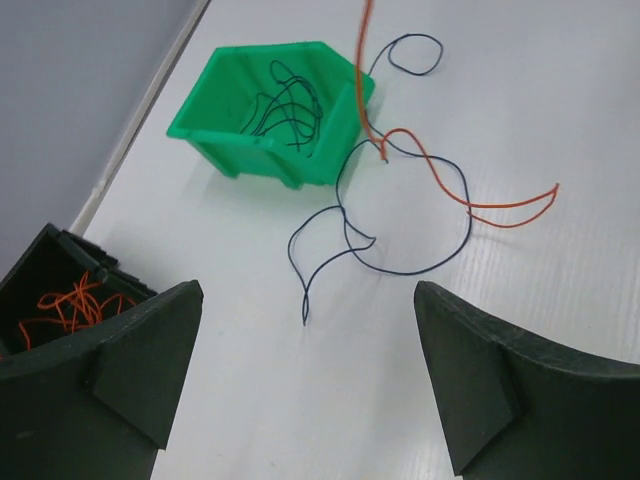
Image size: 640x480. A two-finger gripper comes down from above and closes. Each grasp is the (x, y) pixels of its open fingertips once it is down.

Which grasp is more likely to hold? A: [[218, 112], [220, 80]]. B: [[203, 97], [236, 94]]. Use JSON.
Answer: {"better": "B", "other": "finger_hits_object"}

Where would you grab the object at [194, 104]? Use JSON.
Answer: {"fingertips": [[220, 180], [259, 132]]}

